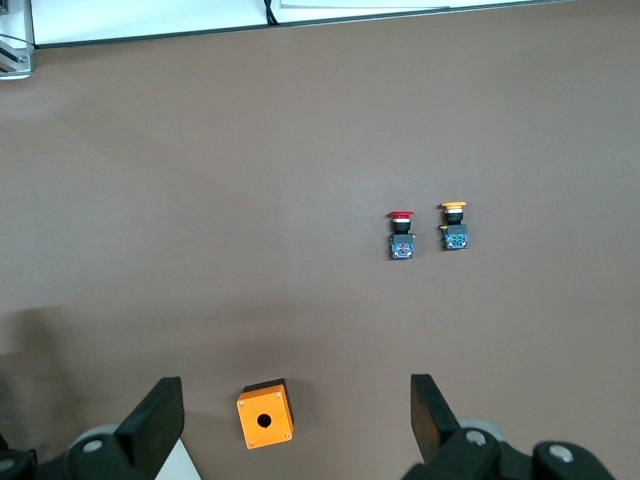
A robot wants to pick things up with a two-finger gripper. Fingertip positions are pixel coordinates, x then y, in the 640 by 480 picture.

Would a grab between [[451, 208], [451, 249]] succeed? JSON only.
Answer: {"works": false, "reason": "finger_hits_object"}

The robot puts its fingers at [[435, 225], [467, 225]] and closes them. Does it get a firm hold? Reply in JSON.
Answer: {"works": true}

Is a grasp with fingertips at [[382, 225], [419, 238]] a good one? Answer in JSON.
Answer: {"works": true}

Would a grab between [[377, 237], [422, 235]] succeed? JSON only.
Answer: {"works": true}

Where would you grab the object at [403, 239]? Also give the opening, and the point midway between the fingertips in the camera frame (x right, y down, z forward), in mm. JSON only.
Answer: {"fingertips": [[384, 235], [416, 235]], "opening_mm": 54, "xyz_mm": [130, -11, 646]}

